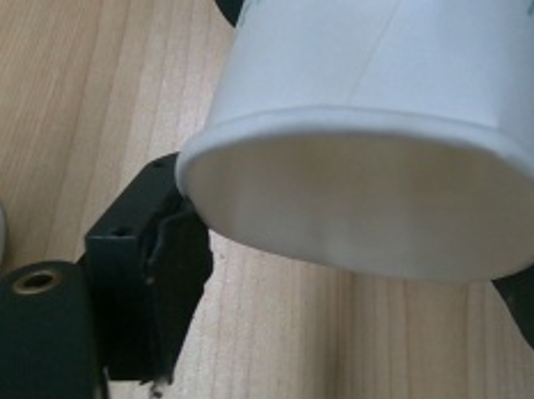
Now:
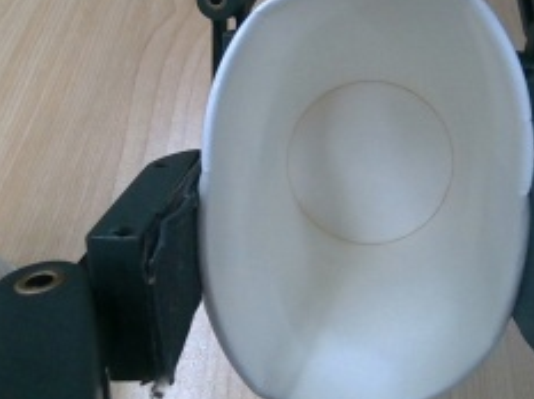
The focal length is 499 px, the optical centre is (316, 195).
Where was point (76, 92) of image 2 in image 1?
out of view
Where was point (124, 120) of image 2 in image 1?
[98, 0]
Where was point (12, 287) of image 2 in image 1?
on the gripper
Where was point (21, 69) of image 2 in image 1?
out of view
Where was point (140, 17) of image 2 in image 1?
out of view
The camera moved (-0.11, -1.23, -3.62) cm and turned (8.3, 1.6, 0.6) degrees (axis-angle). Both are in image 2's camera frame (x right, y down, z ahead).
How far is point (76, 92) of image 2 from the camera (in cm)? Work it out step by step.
Same point in image 1: out of view, so can't triangulate
Depth ≈ 26.2 cm
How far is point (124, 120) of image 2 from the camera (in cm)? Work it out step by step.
Same point in image 1: (98, 0)
Lens distortion: small
Without the rotation = (98, 0) rotated by (-8.3, -1.6, -0.6) degrees = (90, 80)
Disparity in y = 80 - 120 = -40 px
Pixels from centre = 80 - 195 = -115 px
Depth = (focal length · move down - pixels from centre · move ahead) / disparity = (499 · (-1.23) - (-115) · (-3.62)) / (-40) = (-613.77 - 416.3) / (-40) = -1030.07 / (-40) = 25.8 cm
